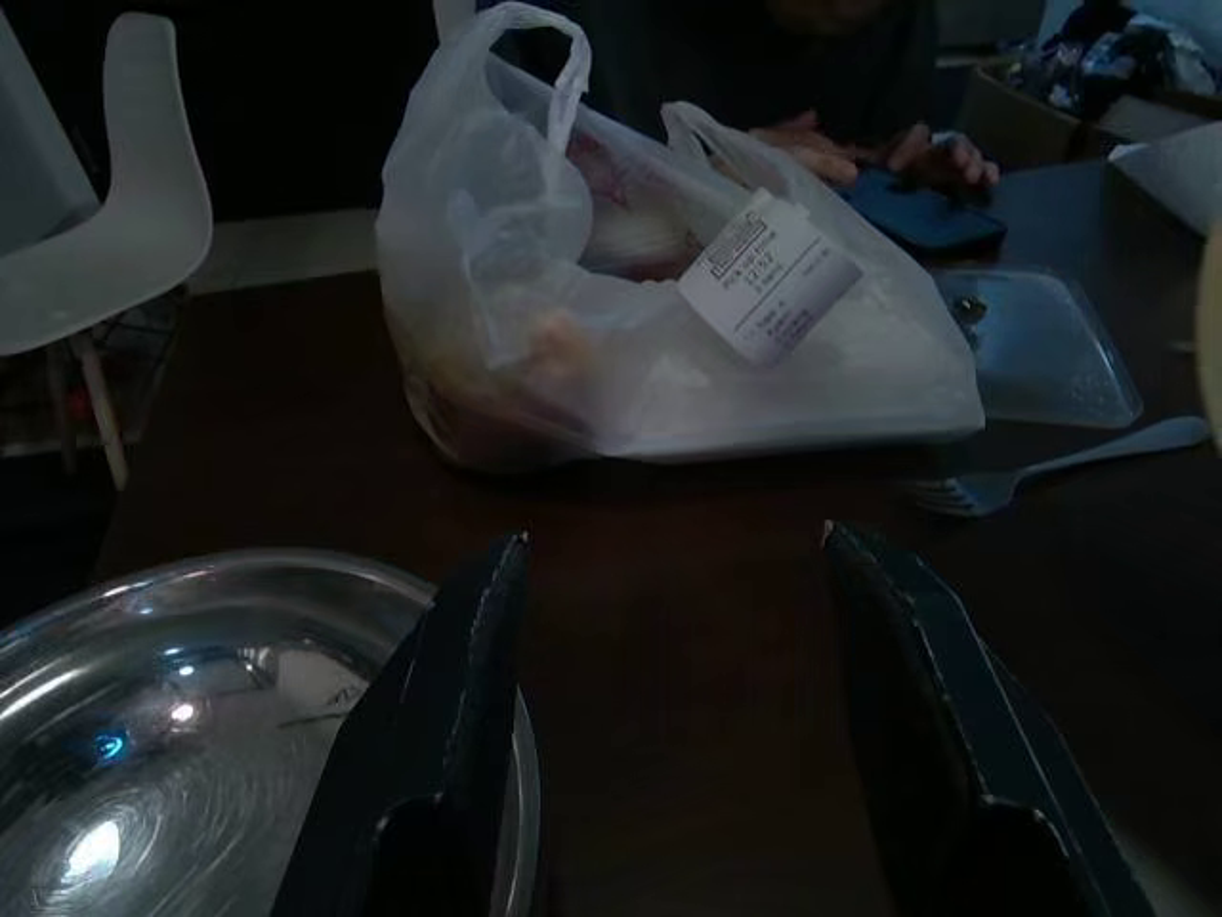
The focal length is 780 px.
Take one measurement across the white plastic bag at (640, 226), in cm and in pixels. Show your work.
Physical size ~ 21.5 cm
Edge pixels: (378, 251), (845, 207)
Size in pixels = sqrt((845 - 378)**2 + (251 - 207)**2) = 469 px
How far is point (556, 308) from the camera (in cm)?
32.0
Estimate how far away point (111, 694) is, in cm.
21.0
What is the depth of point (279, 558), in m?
0.231
